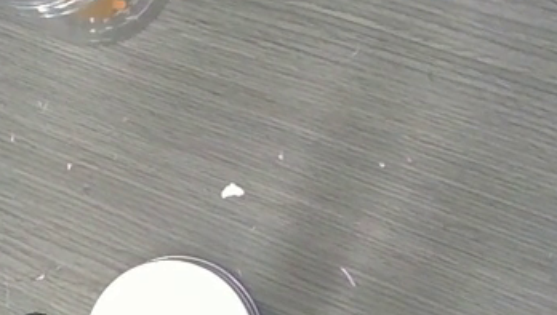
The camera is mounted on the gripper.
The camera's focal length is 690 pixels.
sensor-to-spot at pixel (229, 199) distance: 31.8cm.
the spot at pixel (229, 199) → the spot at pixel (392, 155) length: 7.5cm.
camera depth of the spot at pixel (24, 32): 34.8cm.
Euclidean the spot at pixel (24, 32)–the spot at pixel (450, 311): 24.3cm.
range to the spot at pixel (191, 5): 33.4cm.
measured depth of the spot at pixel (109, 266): 32.3cm.
